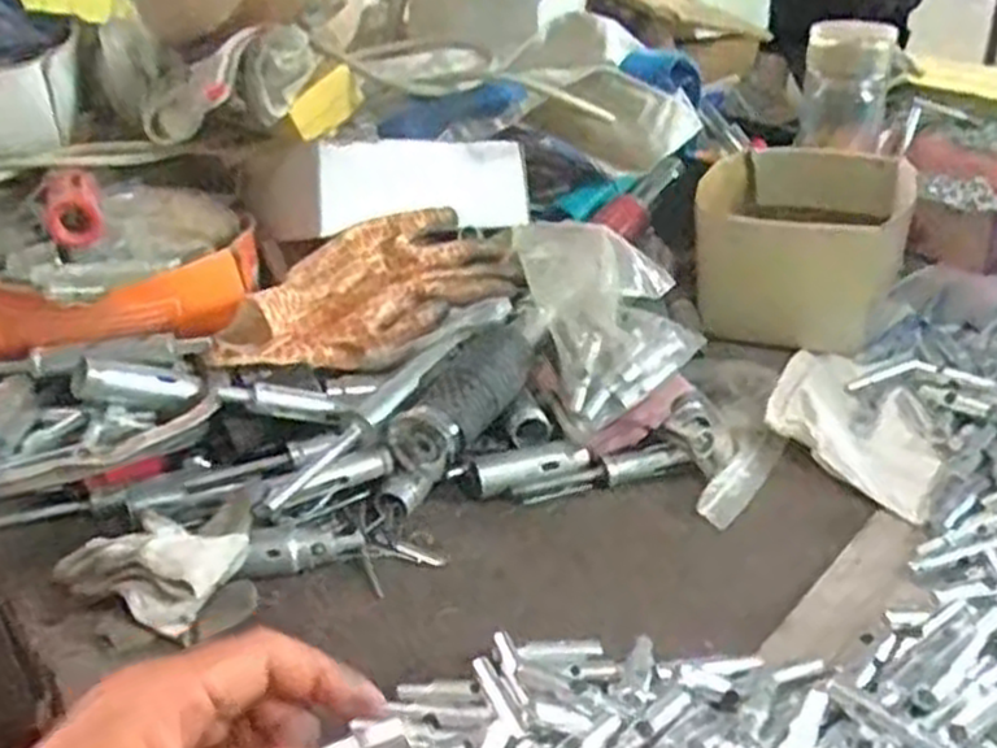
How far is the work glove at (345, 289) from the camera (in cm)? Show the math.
Edges: (210, 366), (457, 222)
Real size ≈ 18.1 cm
Size in pixels = sqrt((457 - 210)^2 + (366 - 222)^2) = 286 px
Focal length ≈ 960 px
Depth = focal length * real size / size in pixels = 960 * 18.1 / 286 = 60.8 cm
